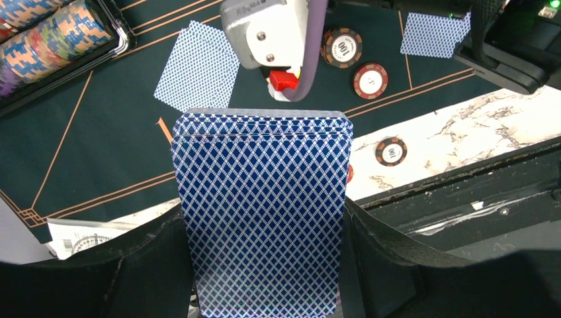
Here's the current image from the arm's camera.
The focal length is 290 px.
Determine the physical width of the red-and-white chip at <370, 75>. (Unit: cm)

4.1 centimetres

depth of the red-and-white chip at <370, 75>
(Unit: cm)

33.2 centimetres

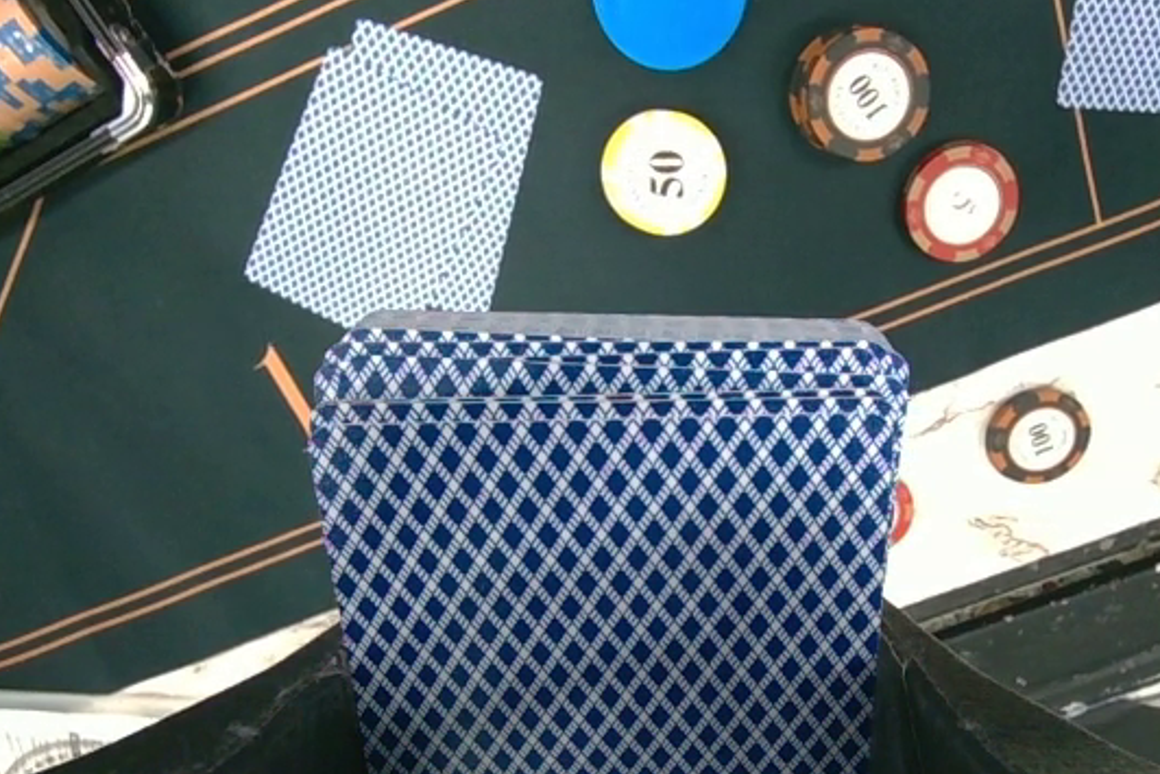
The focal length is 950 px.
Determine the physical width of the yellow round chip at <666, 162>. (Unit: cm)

4.1 centimetres

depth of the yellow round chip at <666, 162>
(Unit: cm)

31.5 centimetres

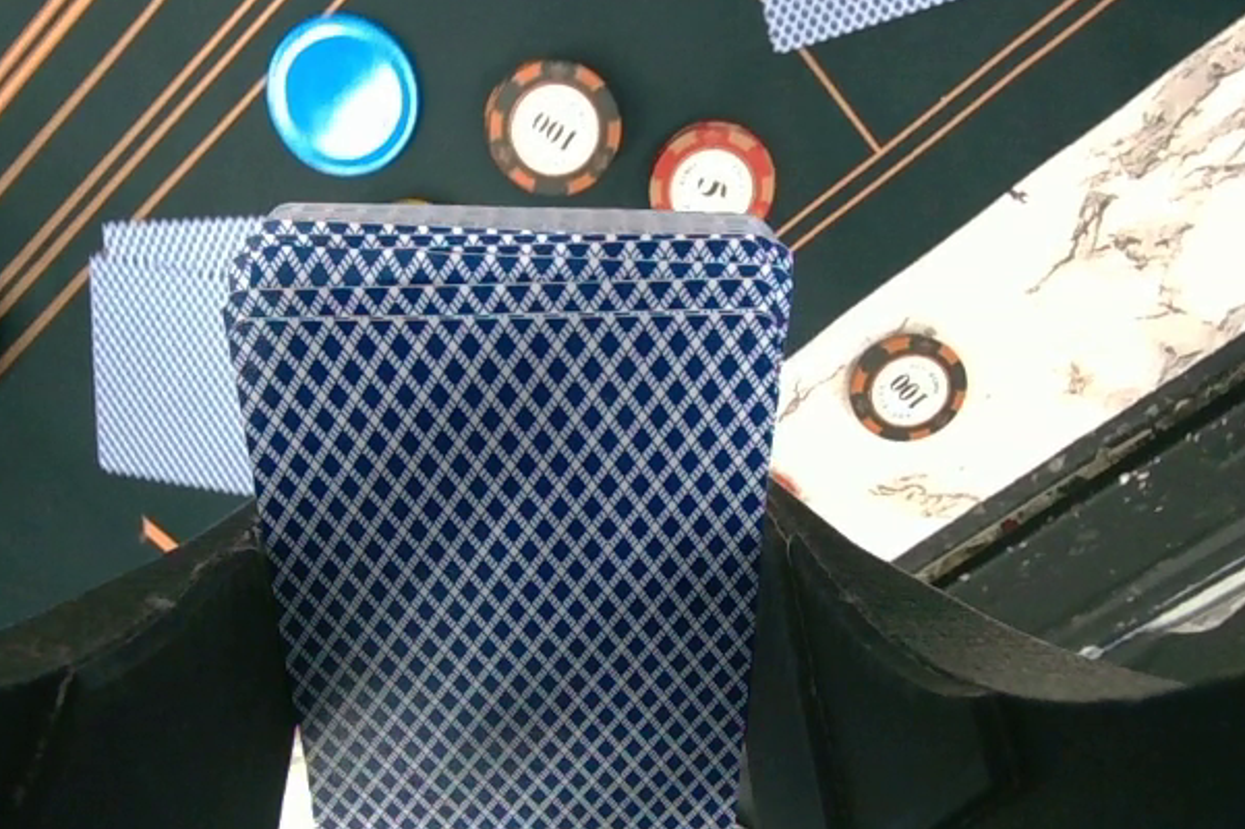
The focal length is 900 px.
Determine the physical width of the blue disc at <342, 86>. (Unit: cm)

4.9 centimetres

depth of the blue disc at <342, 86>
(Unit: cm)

28.9 centimetres

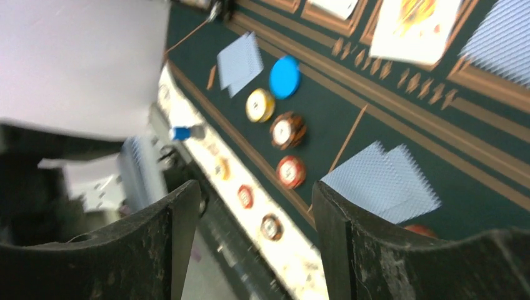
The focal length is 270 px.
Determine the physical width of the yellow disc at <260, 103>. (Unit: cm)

4.7 centimetres

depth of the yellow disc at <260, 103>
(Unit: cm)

37.8 centimetres

